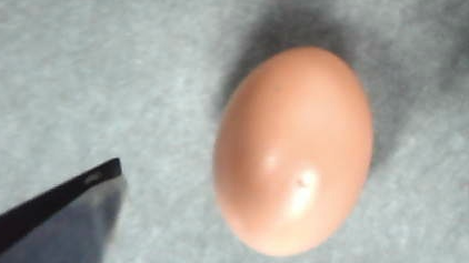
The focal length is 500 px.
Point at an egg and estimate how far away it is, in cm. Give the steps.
Pixel: (296, 132)
Edges: (267, 253), (319, 47)
Span in pixels = √((319 - 267)² + (253 - 47)²) = 212 px
Actual span ≈ 5.8 cm
Distance from the camera = focal length × actual span / span in pixels = 500 × 5.8 / 212 = 13.7 cm
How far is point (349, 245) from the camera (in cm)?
16.8
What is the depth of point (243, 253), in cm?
17.3
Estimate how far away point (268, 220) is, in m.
0.131
